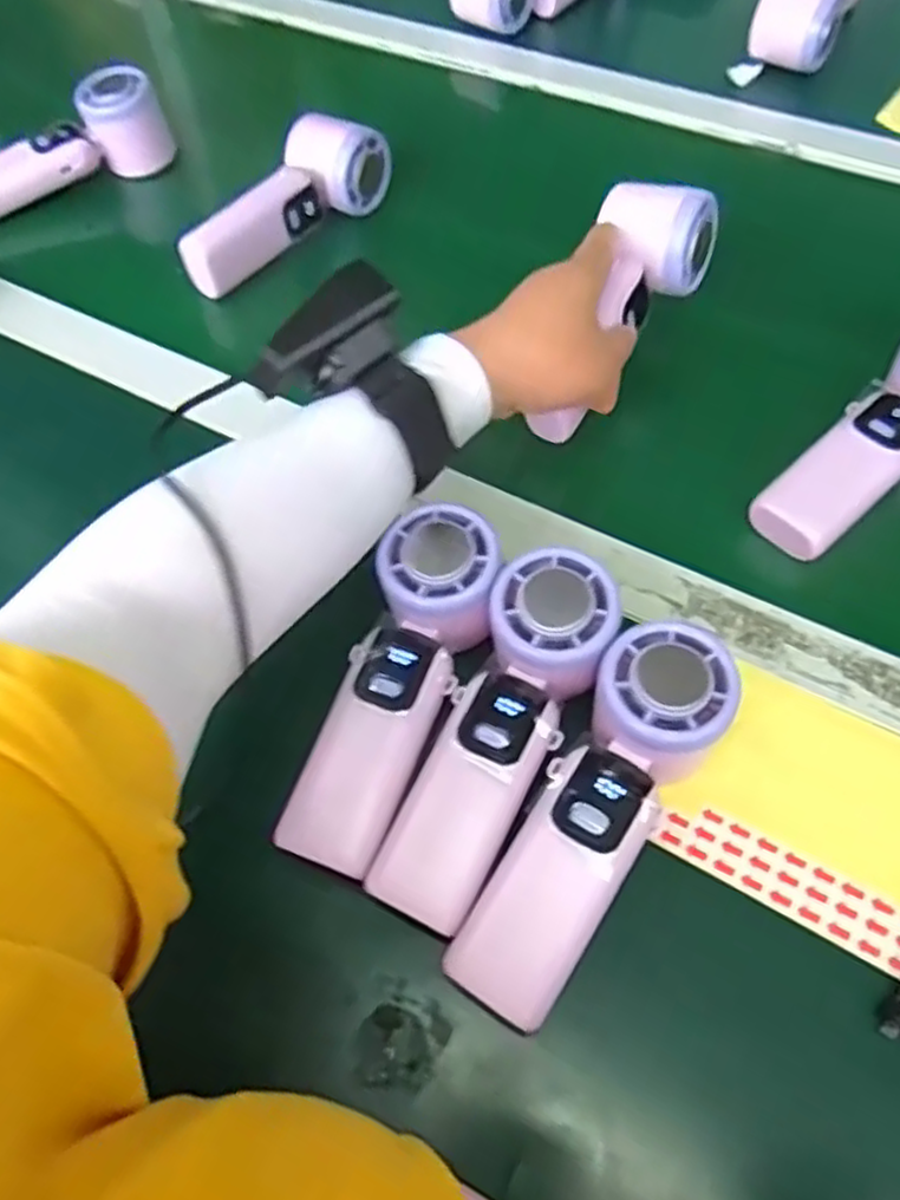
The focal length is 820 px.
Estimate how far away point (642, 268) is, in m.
0.444
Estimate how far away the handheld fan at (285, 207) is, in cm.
57.2
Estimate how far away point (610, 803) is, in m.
0.318
